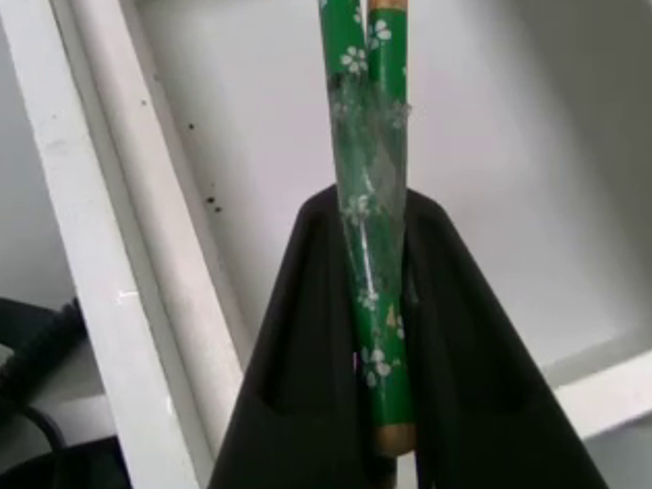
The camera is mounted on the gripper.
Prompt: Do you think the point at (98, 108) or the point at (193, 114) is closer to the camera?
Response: the point at (98, 108)

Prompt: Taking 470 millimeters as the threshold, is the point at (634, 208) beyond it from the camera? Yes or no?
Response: no

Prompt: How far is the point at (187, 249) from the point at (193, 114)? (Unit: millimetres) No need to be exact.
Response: roughly 177 millimeters

